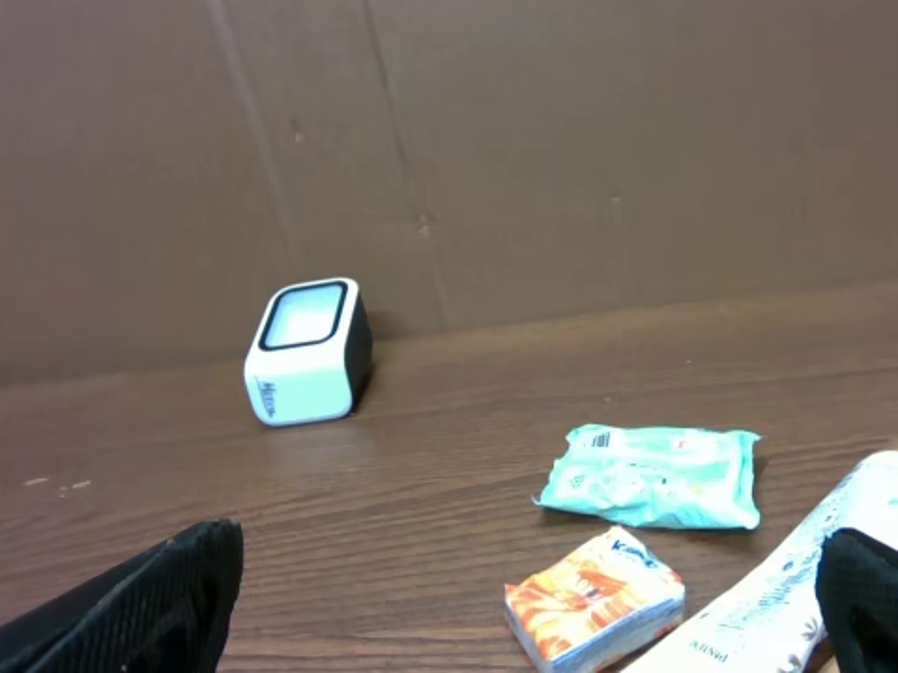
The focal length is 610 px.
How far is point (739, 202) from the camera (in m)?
0.595
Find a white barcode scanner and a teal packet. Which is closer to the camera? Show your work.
White barcode scanner: pixel (307, 363), depth ~ 51.5 cm
Teal packet: pixel (650, 477), depth ~ 35.1 cm
Comparison: 35.1 < 51.5
Answer: teal packet
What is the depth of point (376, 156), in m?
0.603
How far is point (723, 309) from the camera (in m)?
0.596
